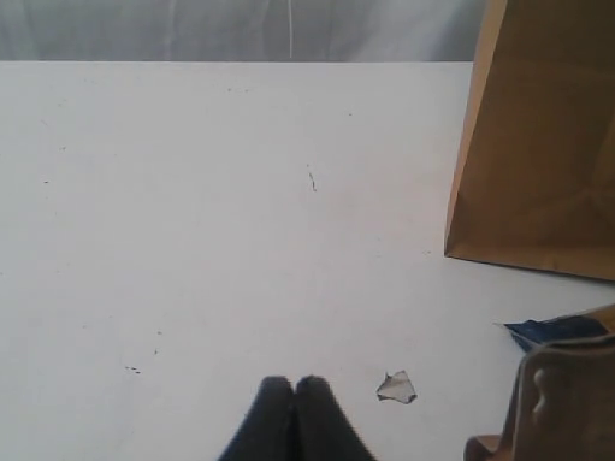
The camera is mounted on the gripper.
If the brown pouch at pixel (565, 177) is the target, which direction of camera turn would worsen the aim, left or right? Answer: left
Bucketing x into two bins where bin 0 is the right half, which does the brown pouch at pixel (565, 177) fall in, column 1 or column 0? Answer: column 0
